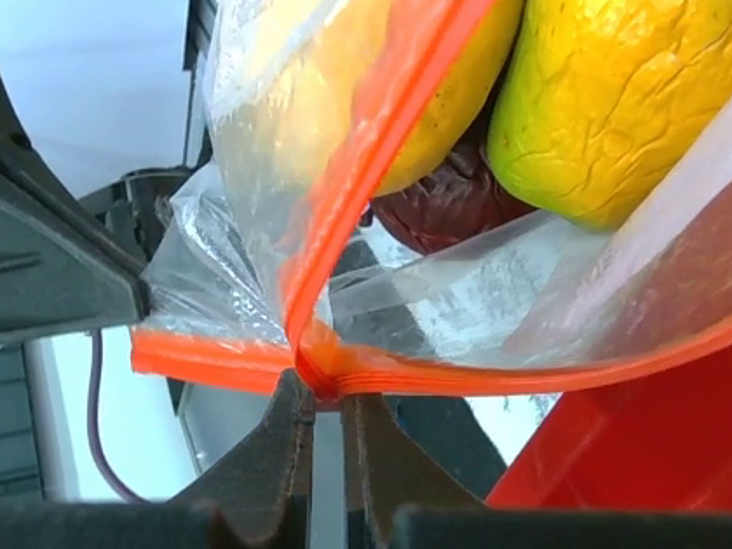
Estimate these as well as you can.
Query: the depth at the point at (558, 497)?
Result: 17.6 centimeters.
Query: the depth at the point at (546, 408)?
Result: 28.2 centimeters.
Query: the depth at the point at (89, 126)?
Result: 69.8 centimeters.
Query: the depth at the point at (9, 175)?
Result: 21.0 centimeters.
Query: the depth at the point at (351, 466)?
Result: 9.0 centimeters.
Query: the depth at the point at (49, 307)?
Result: 20.2 centimeters.
